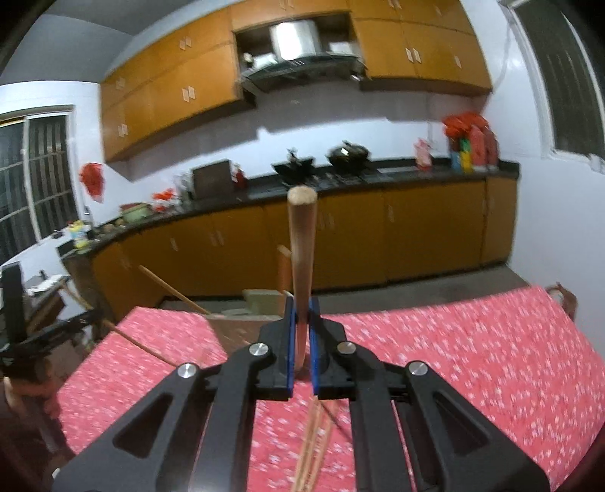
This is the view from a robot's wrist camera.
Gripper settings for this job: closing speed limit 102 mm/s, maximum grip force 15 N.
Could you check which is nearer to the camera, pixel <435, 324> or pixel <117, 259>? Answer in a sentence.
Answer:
Pixel <435, 324> is closer to the camera.
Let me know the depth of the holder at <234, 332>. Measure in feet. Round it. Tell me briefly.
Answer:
Roughly 1 foot.
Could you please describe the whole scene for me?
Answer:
A dark gripper holds a wooden stick upright above a table covered with a red and white patterned cloth, where more sticks and a box-like container can be seen. Behind it is a kitchen with a dark curved countertop, orange-brown cabinets, cookware and a range hood. Another dark device, apparently held by a hand, is visible at the left edge.
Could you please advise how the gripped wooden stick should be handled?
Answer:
Grip it gently but firmly, and keep it steady.
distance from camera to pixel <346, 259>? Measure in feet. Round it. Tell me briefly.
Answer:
Depth: 5 feet.
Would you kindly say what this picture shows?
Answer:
It shows a gripper holding a wooden stick over a cloth-covered table in a kitchen.
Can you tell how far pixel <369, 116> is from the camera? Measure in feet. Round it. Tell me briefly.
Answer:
Roughly 5 feet from the viewpoint.
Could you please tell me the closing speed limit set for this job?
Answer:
102 mm/s
